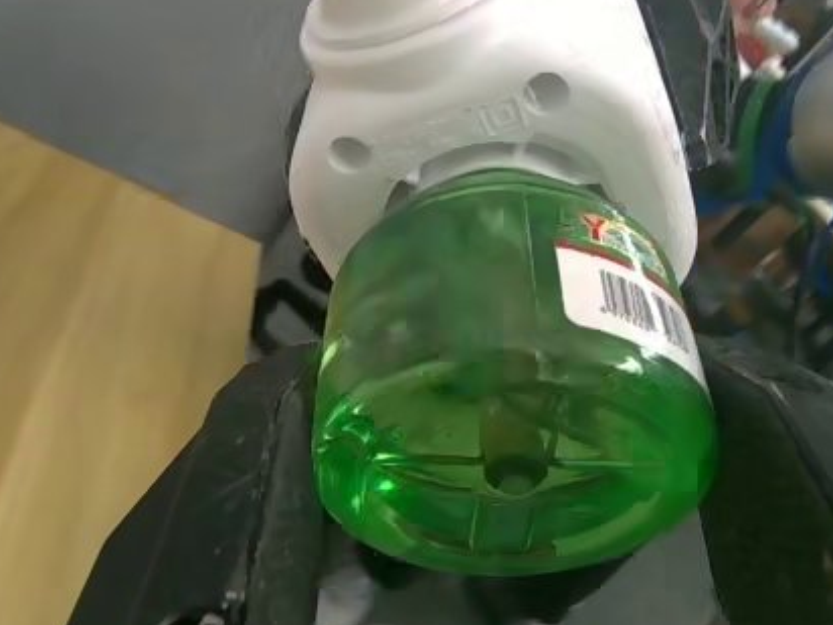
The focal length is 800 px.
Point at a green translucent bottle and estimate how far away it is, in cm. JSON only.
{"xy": [512, 423], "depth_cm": 7.7}
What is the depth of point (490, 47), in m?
0.092
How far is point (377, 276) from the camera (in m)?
0.088
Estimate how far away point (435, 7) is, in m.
0.091
